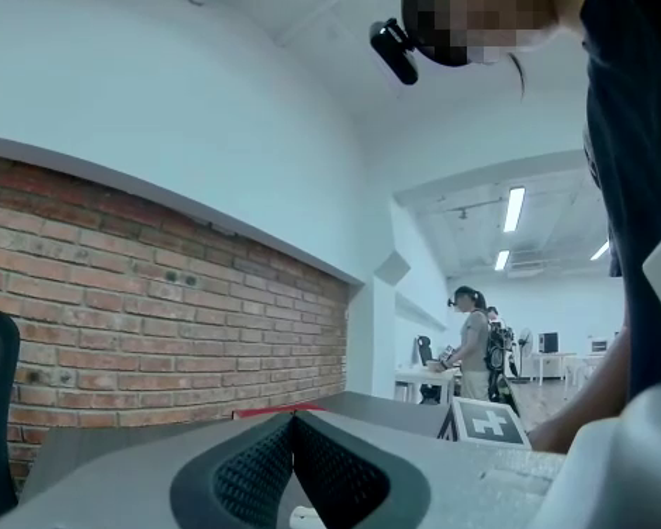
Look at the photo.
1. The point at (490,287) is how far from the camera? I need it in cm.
The camera is 482.2 cm from the point at (490,287).
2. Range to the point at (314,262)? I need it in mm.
I'd say 1141 mm.
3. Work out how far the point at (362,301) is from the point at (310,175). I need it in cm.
approx 88.0 cm
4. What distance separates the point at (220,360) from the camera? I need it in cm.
67.5 cm, roughly.
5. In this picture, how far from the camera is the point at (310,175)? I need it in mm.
Close to 1199 mm.
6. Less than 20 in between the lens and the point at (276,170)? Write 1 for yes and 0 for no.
0
